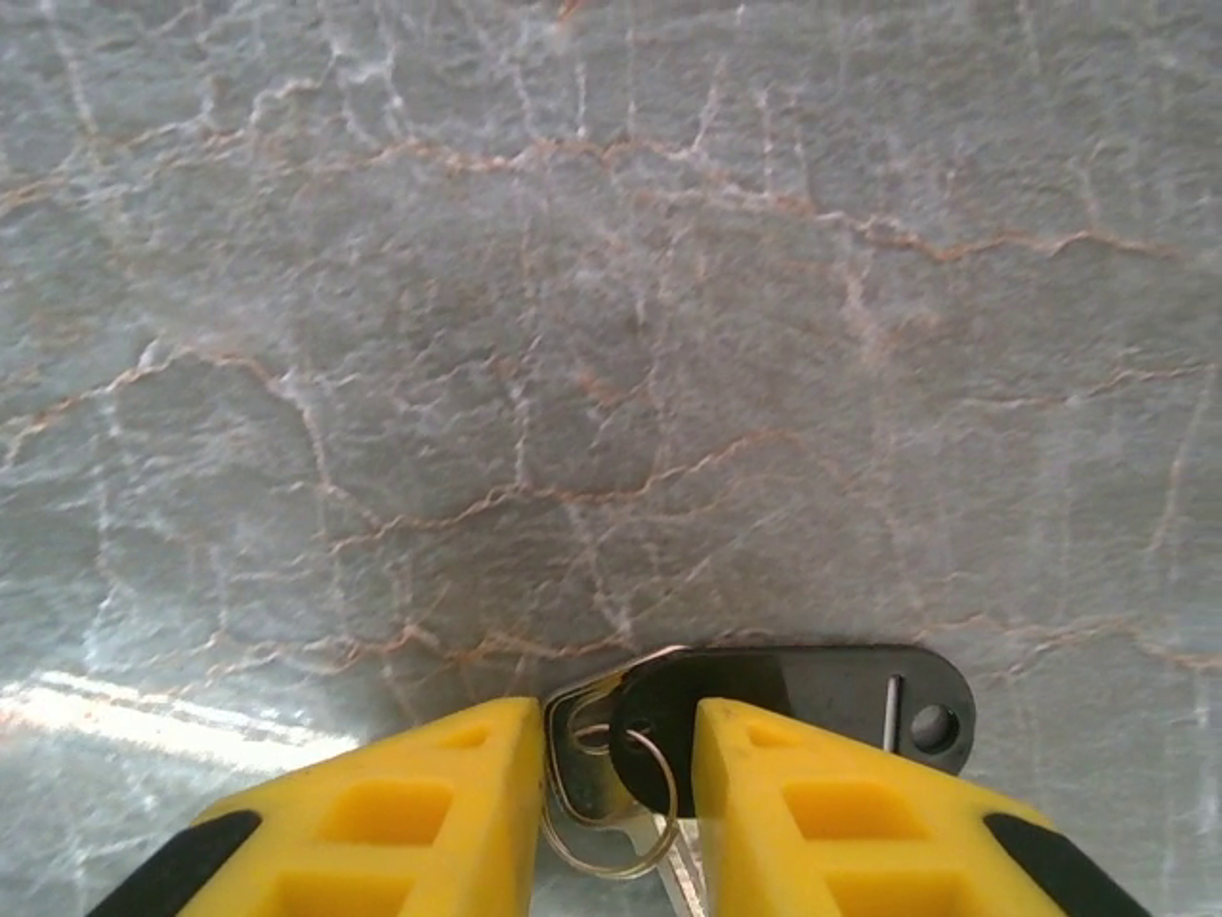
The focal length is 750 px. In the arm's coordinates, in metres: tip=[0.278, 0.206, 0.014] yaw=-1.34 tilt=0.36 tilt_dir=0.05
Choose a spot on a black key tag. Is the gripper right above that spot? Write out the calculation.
Black key tag: pixel (898, 698)
Where the gripper would land: (621, 730)
Error right in the image ≈ 0.036 m
Error up in the image ≈ 0.003 m
Image right, in the arm's axes = (cos(yaw), sin(yaw)) = (cos(-1.34), sin(-1.34)) = (0.229, -0.973)
Image up, in the arm's axes = (-sin(yaw), cos(yaw)) = (0.973, 0.229)
Move = error right × image right + error up × image up = 0.036 × (0.229, -0.973) + 0.003 × (0.973, 0.229) = (0.011, -0.034) m
Goal = tip + move = (0.278, 0.206) + (0.011, -0.034) = (0.289, 0.172) m
Distance to move = √(0.011² + (-0.034)²) = 0.036 m
Lined up (within 0.02 m)? 0.036 ≥ 0.02, so no
